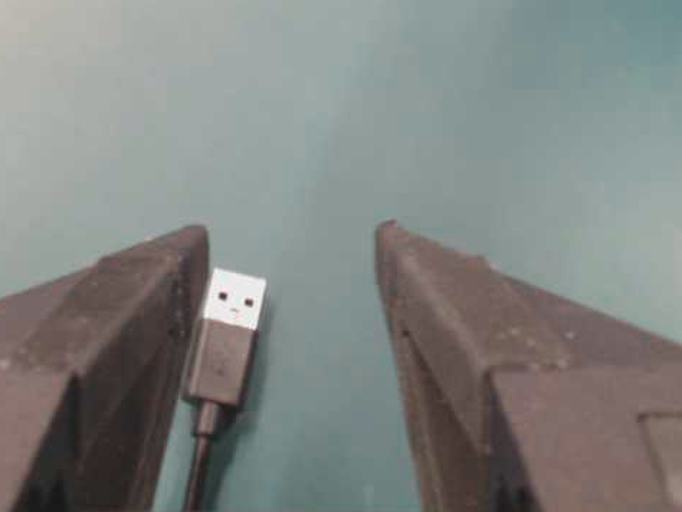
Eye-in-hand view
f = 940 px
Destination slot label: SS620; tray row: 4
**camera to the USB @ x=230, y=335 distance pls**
approximately 0.195 m

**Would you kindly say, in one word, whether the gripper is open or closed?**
Open

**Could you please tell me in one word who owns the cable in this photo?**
Unknown

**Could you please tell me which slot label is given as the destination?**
Slot SS620

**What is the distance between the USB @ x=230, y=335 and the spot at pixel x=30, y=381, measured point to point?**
approximately 0.117 m

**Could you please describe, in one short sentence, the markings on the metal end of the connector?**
It has two small dark square holes side by side, with a small mark below them.

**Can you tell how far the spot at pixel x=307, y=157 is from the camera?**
approximately 0.229 m

